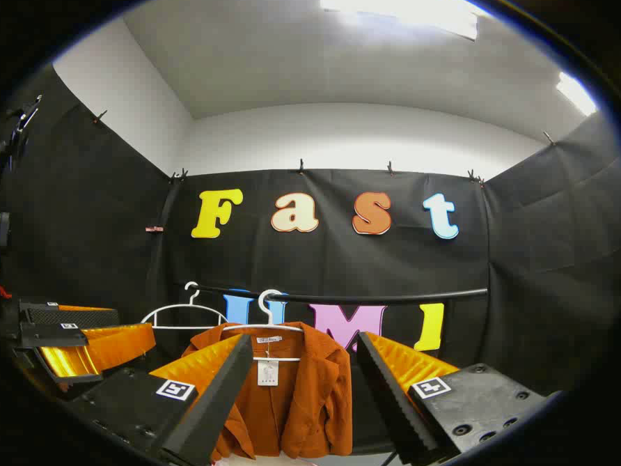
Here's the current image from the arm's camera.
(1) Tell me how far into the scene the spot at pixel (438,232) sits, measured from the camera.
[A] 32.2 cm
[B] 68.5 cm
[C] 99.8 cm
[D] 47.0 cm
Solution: [C] 99.8 cm
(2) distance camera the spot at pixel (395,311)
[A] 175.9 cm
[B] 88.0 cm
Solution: [B] 88.0 cm
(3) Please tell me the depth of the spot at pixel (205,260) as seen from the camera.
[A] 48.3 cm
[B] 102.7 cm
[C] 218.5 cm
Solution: [B] 102.7 cm
